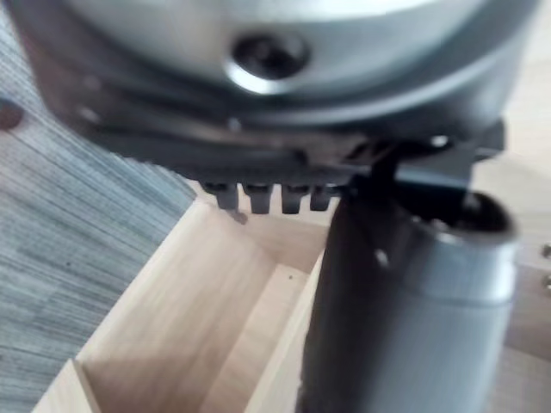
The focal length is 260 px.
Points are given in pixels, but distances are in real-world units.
Query: How far are pixel (299, 92) and pixel (266, 174) from each other? Answer in a sentence.
Result: A string stretched from pixel (299, 92) to pixel (266, 174) would measure 0.023 m.
Query: How far are pixel (455, 348) and pixel (27, 385) from each other? Answer in a sentence.
Result: A string stretched from pixel (455, 348) to pixel (27, 385) would measure 0.775 m.
Query: How far are pixel (95, 192) and pixel (537, 70) from each other? Answer in a sentence.
Result: A string stretched from pixel (95, 192) to pixel (537, 70) would measure 0.636 m.
